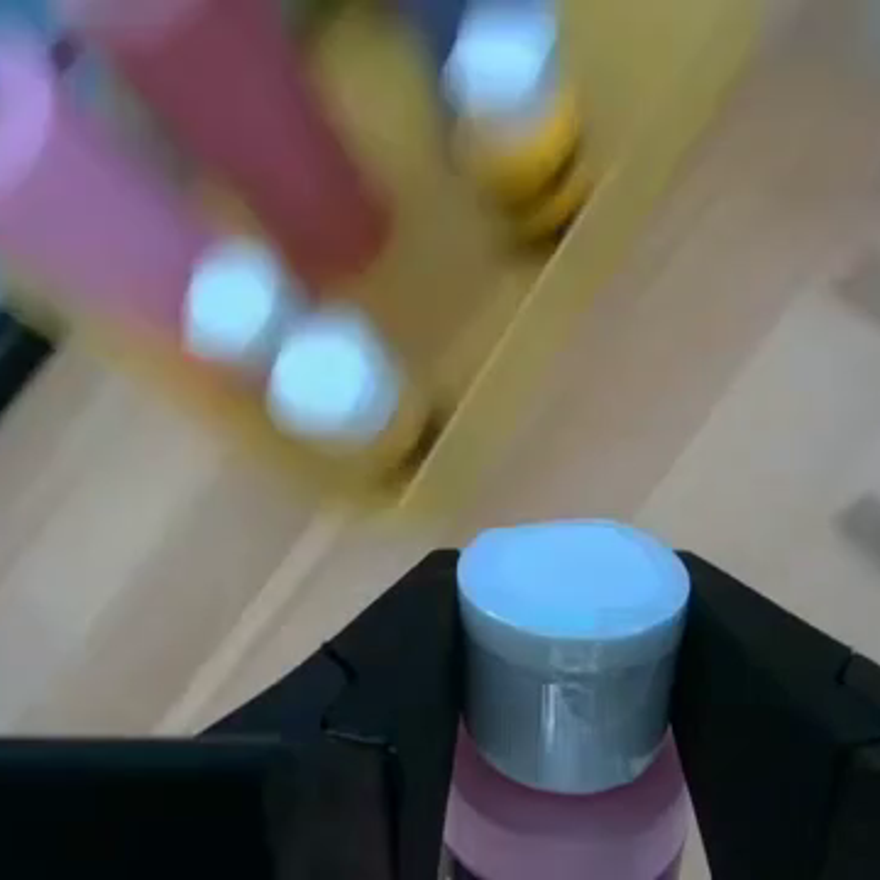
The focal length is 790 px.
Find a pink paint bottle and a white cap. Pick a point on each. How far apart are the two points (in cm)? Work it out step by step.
Pink paint bottle: pixel (6, 169), depth ~ 18.5 cm
White cap: pixel (245, 297), depth ~ 20.3 cm
Gap in the image plane ~ 5.8 cm
Depth gap = 20.3 - 18.5 = 1.8 cm
Total distance = sqrt(gap in the image plane**2 + depth gap**2) = sqrt(5.8**2 + 1.8**2) = 6.1 cm
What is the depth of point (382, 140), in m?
0.324
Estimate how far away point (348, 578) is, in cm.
28.5
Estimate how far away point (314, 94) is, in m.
0.246
